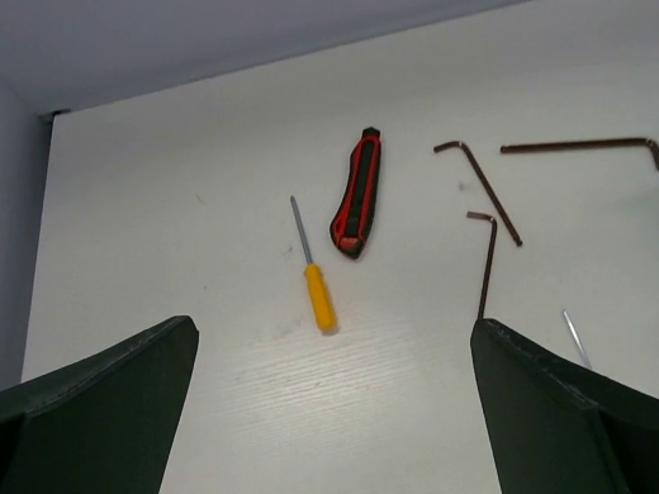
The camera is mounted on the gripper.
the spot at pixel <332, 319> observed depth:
45.7 cm
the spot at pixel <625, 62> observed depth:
55.9 cm
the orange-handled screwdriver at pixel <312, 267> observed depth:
48.5 cm
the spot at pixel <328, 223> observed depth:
52.2 cm
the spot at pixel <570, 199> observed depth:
48.6 cm
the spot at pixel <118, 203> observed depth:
58.7 cm
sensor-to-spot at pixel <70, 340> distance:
50.9 cm
